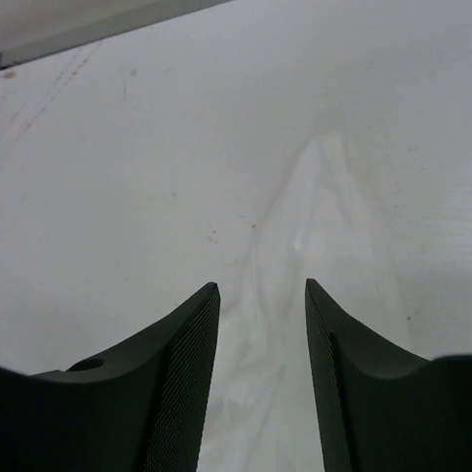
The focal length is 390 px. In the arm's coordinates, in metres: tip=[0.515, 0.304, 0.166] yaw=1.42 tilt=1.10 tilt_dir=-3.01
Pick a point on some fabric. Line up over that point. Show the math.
Fabric: at (323, 220)
Where the gripper would land: (363, 292)
Offset right in the image ≈ -0.026 m
Offset up in the image ≈ 0.053 m
Image right, in the arm's axes = (cos(yaw), sin(yaw)) = (cos(1.42), sin(1.42)) = (0.150, 0.989)
Image up, in the arm's axes = (-sin(yaw), cos(yaw)) = (-0.989, 0.150)
Move = offset right * image right + offset up * image up = -0.026 * (0.150, 0.989) + 0.053 * (-0.989, 0.150) = (-0.056, -0.018) m
Goal = tip + move = (0.515, 0.304) + (-0.056, -0.018) = (0.459, 0.286) m
Distance to move = sqrt((-0.056)^2 + (-0.018)^2) = 0.059 m
Lined up before the move (within 0.02 m)? 0.059 >= 0.02, so no
